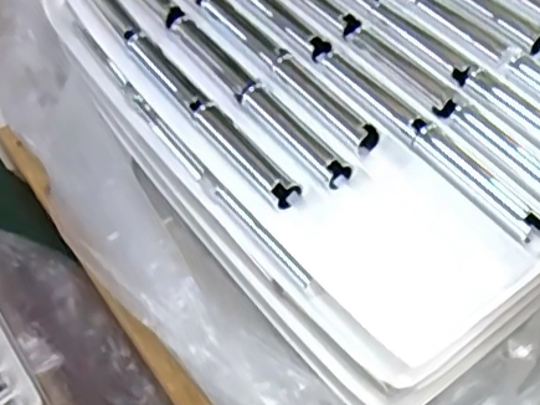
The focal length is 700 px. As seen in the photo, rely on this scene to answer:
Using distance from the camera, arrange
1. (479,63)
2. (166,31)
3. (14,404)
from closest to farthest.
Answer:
(479,63)
(166,31)
(14,404)

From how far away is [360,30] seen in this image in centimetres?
49.0

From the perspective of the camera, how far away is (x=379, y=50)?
48.5 cm

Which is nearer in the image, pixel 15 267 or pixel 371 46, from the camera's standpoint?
pixel 371 46

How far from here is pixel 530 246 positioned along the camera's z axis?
38.4 centimetres

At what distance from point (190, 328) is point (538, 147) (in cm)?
23.8

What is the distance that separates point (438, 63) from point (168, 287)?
0.746ft

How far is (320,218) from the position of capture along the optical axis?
423 millimetres

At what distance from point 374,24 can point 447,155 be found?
5.10 inches

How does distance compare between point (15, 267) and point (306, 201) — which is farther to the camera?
point (15, 267)

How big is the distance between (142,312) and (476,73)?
26.0cm

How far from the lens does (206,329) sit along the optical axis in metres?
0.43

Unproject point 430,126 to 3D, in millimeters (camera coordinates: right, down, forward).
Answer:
(99, -47, 423)

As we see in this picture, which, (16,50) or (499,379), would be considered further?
(16,50)

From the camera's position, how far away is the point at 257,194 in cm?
42.8

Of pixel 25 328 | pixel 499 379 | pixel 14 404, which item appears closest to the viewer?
pixel 499 379

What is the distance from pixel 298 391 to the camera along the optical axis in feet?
1.39

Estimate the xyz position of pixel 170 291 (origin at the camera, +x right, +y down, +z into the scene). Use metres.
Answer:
(-0.059, 0.054, 0.437)

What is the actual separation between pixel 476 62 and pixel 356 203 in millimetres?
131

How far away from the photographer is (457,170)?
410 millimetres

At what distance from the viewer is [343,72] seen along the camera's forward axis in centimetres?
48.2

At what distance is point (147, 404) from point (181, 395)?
1.187ft

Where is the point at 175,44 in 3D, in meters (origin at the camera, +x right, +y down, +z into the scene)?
(-0.067, -0.115, 0.520)
